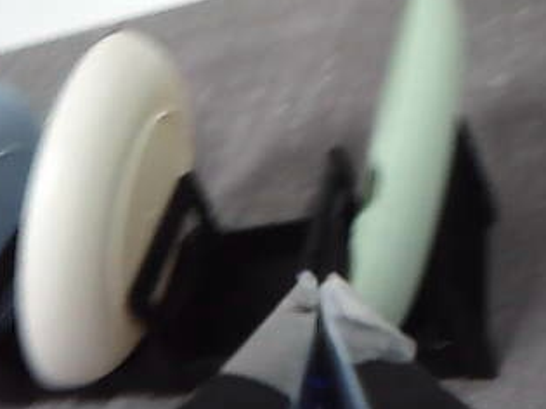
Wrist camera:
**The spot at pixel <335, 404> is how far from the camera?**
Somewhere near 10.6 cm.

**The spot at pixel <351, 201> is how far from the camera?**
Somewhere near 45.7 cm.

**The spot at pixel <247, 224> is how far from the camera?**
Somewhere near 54.7 cm.

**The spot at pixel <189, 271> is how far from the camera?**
Somewhere near 49.1 cm.

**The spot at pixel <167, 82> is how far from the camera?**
Somewhere near 42.8 cm.

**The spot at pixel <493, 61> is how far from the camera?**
Somewhere near 55.7 cm.

